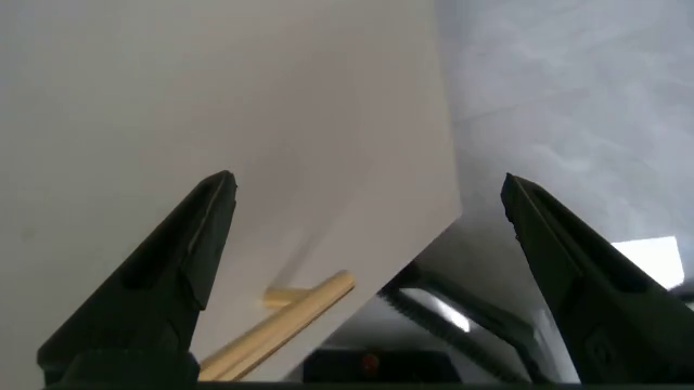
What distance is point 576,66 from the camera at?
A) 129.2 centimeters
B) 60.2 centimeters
B
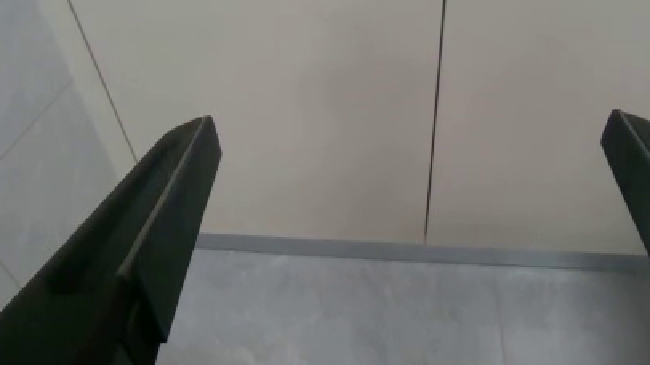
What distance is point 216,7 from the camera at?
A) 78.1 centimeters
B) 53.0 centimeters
B
